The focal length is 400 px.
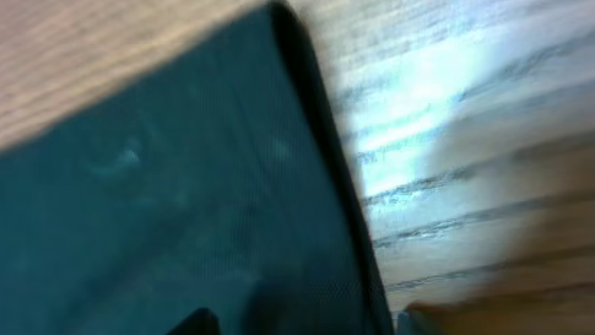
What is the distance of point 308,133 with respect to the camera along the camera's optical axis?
4.16 inches

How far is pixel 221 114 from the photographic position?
0.12m

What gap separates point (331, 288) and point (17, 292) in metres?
0.14

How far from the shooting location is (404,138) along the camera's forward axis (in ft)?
0.32

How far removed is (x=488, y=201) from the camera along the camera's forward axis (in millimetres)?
90

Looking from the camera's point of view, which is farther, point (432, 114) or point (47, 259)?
point (47, 259)

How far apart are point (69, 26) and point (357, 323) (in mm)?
140

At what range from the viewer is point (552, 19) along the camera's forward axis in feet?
0.28

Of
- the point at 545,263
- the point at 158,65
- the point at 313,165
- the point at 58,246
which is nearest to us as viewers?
the point at 545,263

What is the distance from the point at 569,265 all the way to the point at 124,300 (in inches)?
5.19

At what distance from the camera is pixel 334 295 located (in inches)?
4.07

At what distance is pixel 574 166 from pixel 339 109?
0.05 metres

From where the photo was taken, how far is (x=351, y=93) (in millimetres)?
102

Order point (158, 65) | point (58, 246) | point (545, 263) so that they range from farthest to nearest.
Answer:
1. point (58, 246)
2. point (158, 65)
3. point (545, 263)

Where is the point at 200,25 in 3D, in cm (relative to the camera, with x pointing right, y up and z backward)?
(-2.9, 4.2, -12.1)

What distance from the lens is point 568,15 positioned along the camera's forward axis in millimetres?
83

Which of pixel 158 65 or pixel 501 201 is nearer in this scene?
pixel 501 201

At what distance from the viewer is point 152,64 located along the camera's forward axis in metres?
0.13

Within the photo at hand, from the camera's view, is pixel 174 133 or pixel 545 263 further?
pixel 174 133

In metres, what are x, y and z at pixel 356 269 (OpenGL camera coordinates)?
(0.015, -0.026, -0.101)

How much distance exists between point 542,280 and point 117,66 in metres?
0.14

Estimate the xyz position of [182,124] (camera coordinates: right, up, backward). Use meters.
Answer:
(-0.035, 0.013, -0.122)

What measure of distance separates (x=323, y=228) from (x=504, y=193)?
0.145ft
